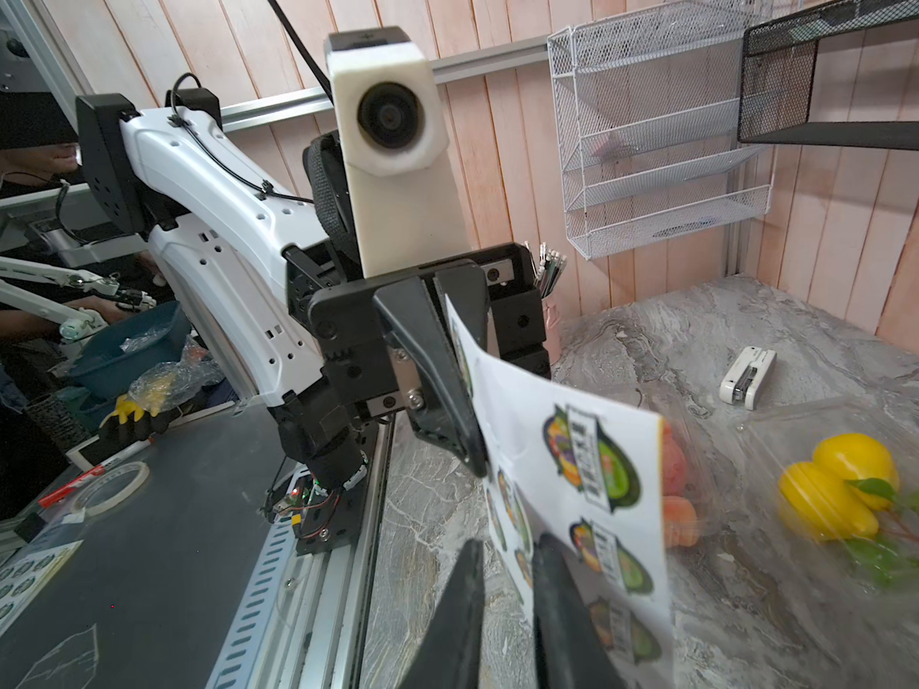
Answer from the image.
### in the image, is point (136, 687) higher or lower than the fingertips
Lower

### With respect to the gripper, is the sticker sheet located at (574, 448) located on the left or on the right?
Right

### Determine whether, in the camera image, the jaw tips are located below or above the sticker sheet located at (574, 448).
Below

